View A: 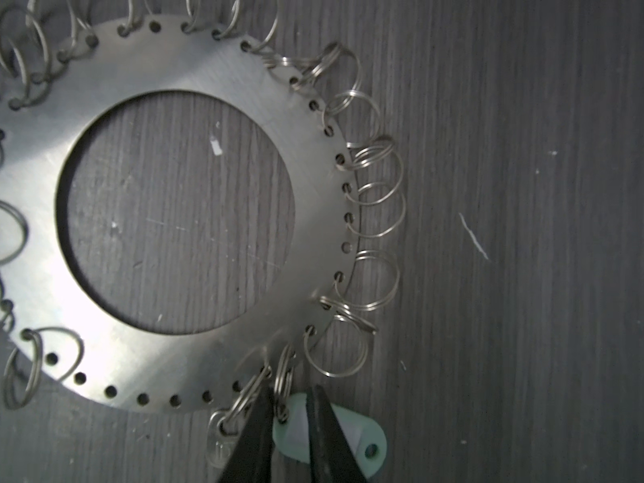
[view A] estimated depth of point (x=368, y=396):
11.4 centimeters
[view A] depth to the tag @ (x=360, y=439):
11.1 centimeters
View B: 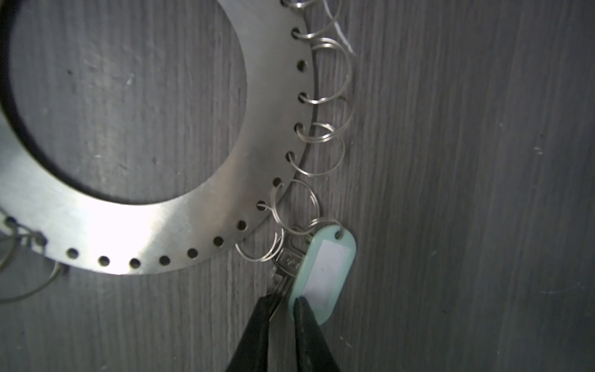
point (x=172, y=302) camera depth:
9.2 centimeters
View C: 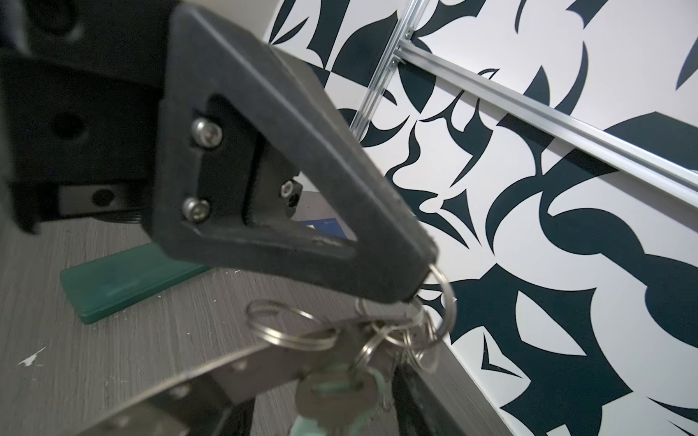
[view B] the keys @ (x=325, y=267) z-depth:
9.8 centimeters
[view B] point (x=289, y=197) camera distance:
9.4 centimeters
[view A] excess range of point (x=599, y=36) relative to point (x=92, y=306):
6.0 centimeters
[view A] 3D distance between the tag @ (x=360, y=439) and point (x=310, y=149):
11.2 centimeters
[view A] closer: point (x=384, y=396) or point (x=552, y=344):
point (x=384, y=396)
